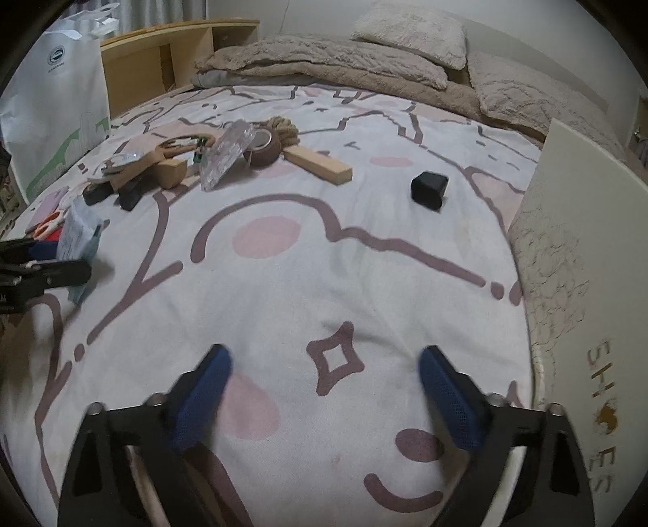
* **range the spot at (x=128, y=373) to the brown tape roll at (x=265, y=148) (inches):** 9
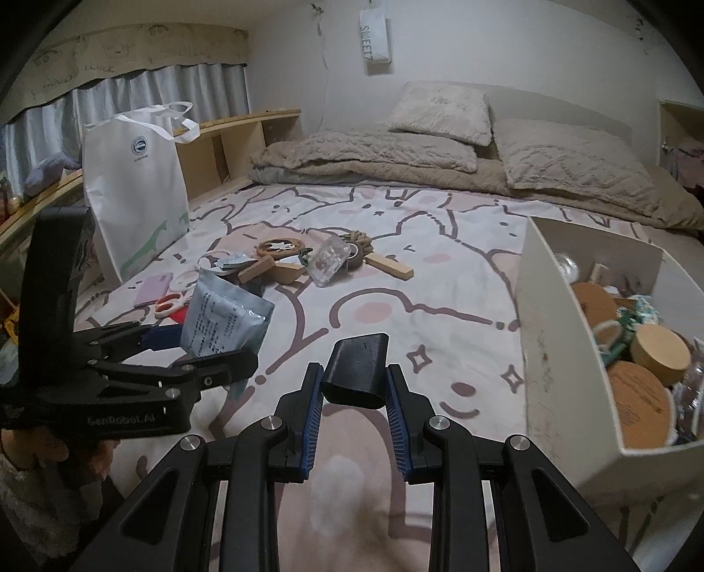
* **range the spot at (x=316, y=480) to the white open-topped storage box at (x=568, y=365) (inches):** 8
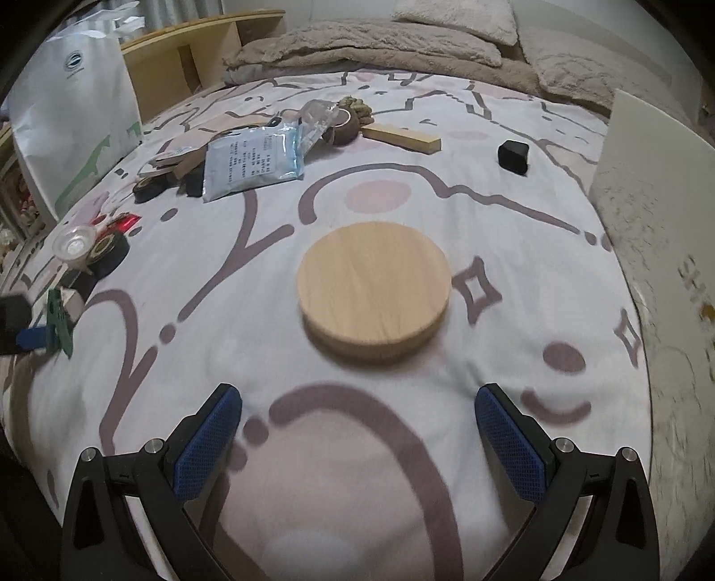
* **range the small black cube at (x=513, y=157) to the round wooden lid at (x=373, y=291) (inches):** 7
